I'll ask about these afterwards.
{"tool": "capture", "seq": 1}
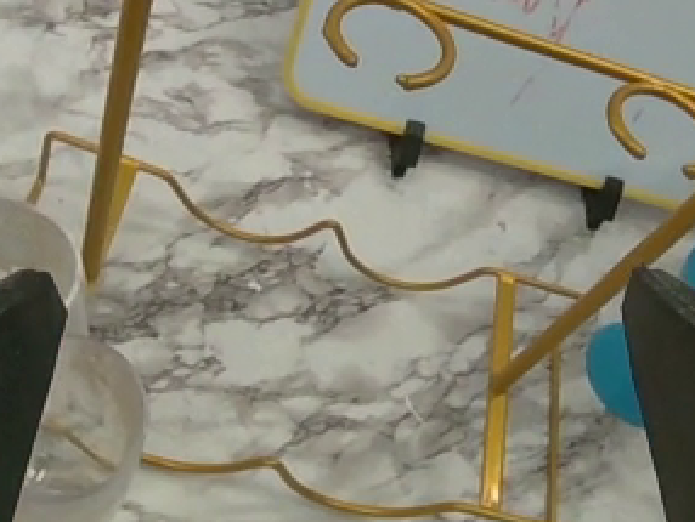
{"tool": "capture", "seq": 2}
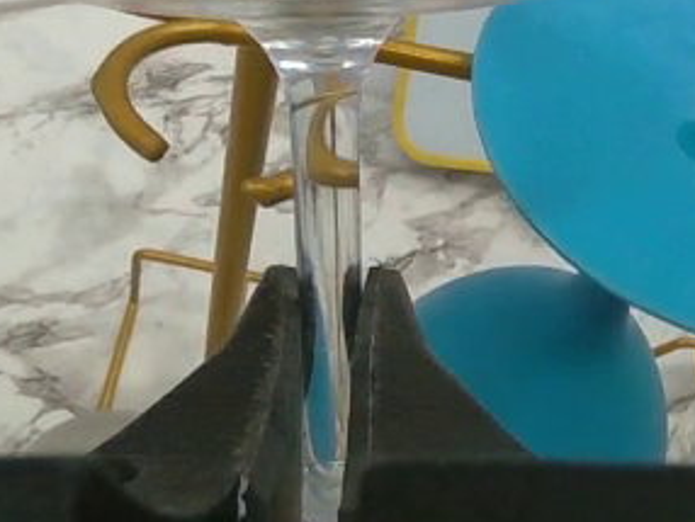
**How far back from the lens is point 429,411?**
9.1 centimetres

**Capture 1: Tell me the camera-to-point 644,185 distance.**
67.1 centimetres

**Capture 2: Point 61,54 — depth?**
56.1 centimetres

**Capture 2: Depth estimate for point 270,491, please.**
7.7 centimetres

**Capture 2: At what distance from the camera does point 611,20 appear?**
14.6 centimetres

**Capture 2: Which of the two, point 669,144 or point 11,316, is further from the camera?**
point 11,316

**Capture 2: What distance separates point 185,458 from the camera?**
8.1 centimetres

